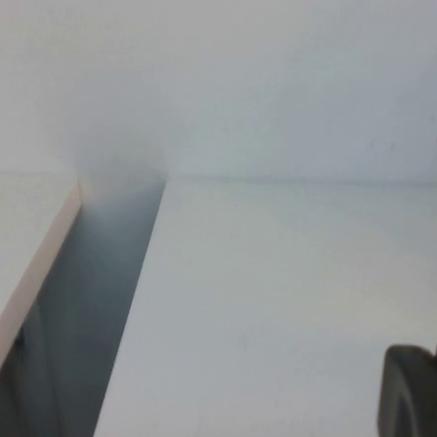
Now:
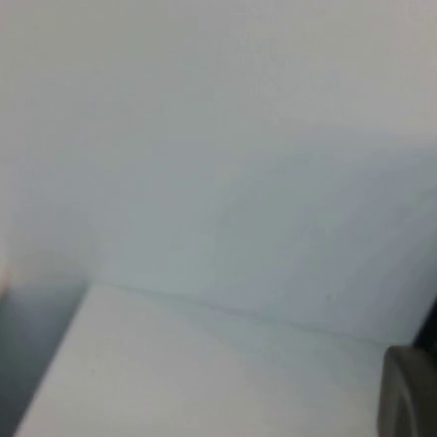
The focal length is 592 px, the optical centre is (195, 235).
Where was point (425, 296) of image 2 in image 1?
out of view
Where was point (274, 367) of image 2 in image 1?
[396, 234]
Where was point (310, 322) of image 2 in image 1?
[427, 187]
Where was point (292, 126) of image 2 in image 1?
out of view
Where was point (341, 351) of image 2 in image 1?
out of view
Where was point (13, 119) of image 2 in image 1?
[59, 19]
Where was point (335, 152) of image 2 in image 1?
out of view
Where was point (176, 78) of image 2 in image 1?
out of view
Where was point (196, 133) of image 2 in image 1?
out of view
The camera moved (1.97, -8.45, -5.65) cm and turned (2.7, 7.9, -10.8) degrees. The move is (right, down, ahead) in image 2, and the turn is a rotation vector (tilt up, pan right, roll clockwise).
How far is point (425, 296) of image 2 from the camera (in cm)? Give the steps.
Same point in image 1: out of view, so can't triangulate
Estimated depth ≈ 67.2 cm
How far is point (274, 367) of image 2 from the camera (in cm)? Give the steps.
Same point in image 1: (396, 234)
Lens distortion: small
Corrected for the turn = (396, 234) rotated by (-2.7, -7.9, 10.8) degrees = (304, 290)
Disparity in y = 290 − 367 = -77 px
Pixels from centre = 290 − 235 = 55 px
Depth = (focal length × move down − pixels from centre × move ahead) / disparity = (592 × (-8.45) − 55 × (-5.65)) / (-77) = (-5002.4 − (-310.75)) / (-77) = -4691.65 / (-77) = 60.9 cm
